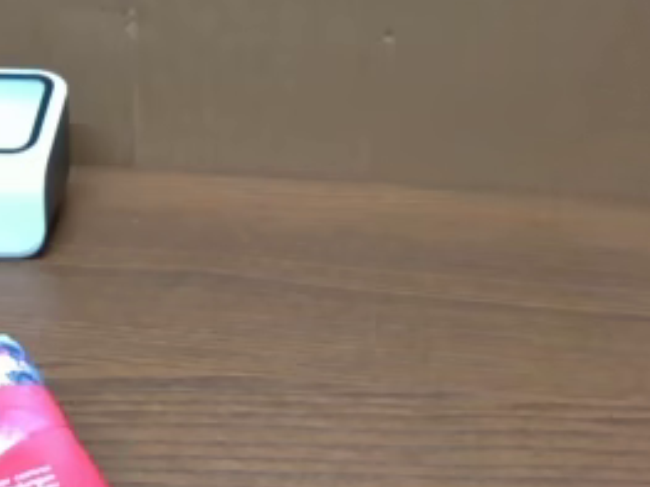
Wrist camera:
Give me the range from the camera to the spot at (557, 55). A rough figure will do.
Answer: 59 centimeters
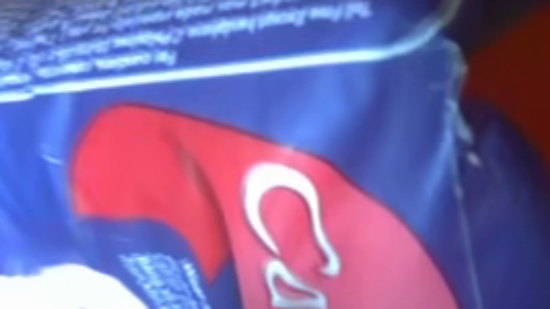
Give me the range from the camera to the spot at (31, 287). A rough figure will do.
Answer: 9 centimeters
